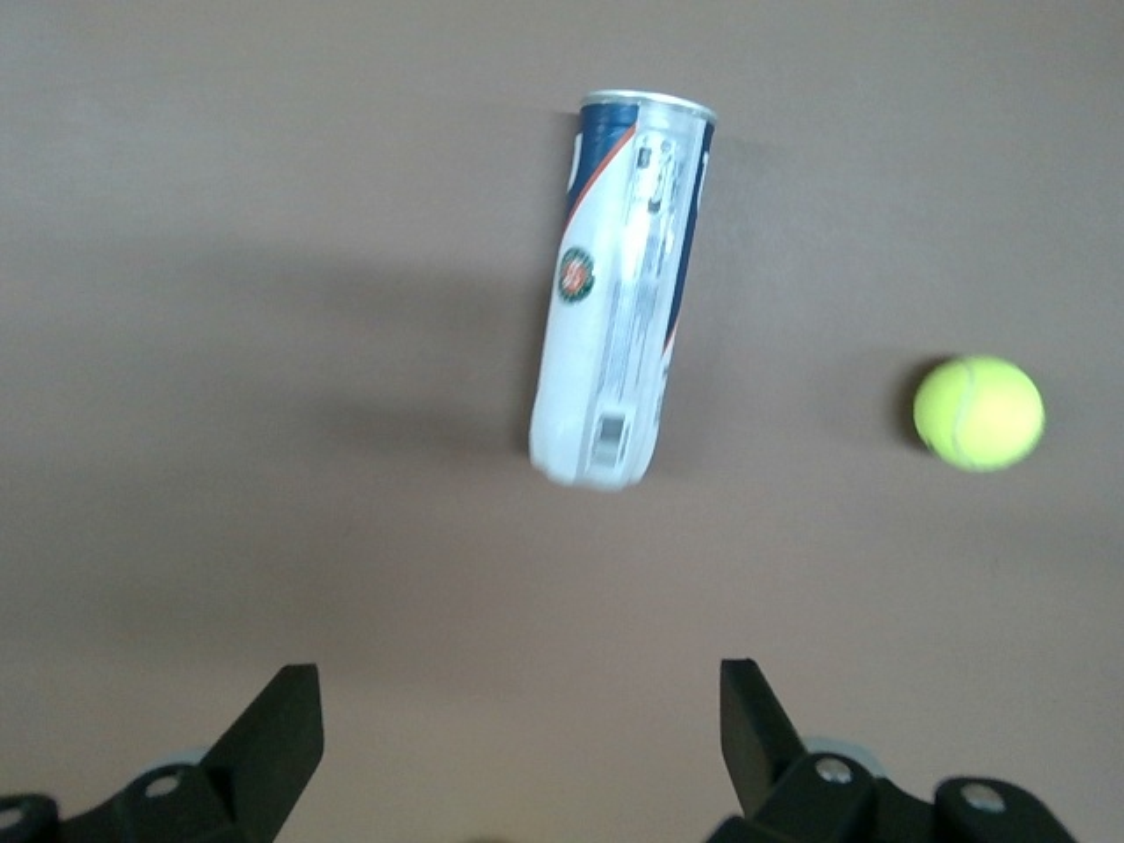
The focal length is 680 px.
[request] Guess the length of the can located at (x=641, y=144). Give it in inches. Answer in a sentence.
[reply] Taking its longest dimension, the can located at (x=641, y=144) measures about 8.2 in.
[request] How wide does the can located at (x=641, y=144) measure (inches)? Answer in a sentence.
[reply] Edge to edge, the can located at (x=641, y=144) spans 2.8 in.
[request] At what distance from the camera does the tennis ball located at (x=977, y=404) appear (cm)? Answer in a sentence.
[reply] The camera is separated from the tennis ball located at (x=977, y=404) by 38.4 cm.
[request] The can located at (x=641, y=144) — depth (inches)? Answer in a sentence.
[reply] Looking through the camera, the can located at (x=641, y=144) is about 13.3 in away.
